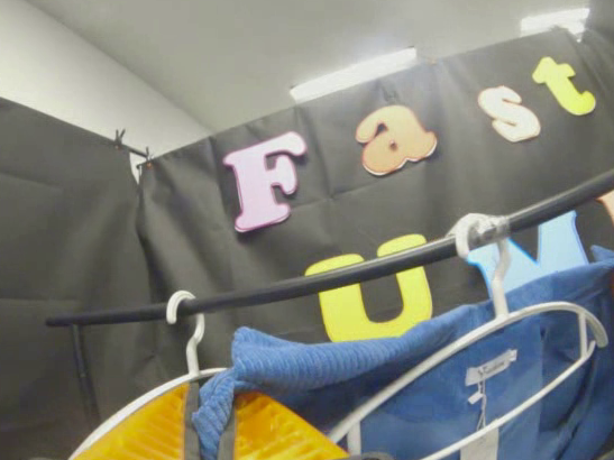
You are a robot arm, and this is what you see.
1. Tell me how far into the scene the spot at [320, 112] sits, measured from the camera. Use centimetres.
Roughly 124.1 cm from the viewpoint.
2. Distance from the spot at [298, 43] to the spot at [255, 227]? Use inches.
About 79.5 in.
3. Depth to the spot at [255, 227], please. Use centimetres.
Estimated at 111.8 cm.
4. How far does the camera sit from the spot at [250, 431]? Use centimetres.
Its depth is about 10.2 cm.
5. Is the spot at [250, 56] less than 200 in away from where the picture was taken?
yep
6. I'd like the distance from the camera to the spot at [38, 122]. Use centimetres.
94.7 cm or so.
